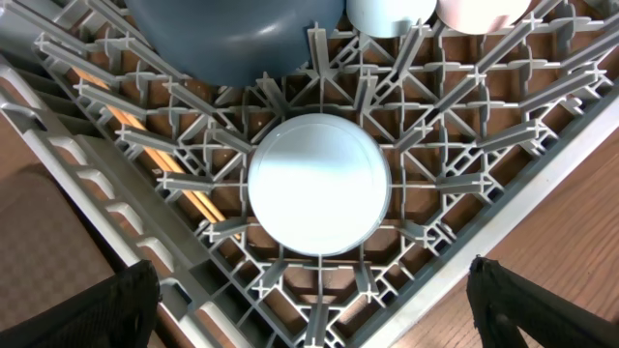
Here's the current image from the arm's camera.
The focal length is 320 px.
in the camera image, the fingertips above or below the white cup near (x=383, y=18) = below
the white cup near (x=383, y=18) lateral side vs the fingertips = right
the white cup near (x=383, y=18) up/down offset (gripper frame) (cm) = 7.9 up
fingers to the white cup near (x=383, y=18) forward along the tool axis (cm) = 20.5
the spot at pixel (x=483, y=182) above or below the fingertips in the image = above
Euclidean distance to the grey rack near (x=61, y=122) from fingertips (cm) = 30.7
